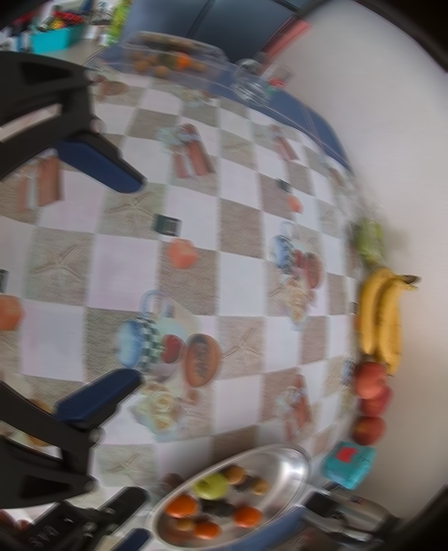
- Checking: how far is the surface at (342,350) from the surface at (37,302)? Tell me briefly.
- 16.1 inches or so.
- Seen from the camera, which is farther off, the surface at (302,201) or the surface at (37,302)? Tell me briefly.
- Farther: the surface at (302,201)
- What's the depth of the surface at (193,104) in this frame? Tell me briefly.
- Depth: 9.9 inches.
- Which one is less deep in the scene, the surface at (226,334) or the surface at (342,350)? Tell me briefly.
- The surface at (226,334), it seems.
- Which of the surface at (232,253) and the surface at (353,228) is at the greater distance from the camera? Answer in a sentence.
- My answer is the surface at (353,228).
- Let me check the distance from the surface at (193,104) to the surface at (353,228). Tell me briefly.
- approx 15.6 inches
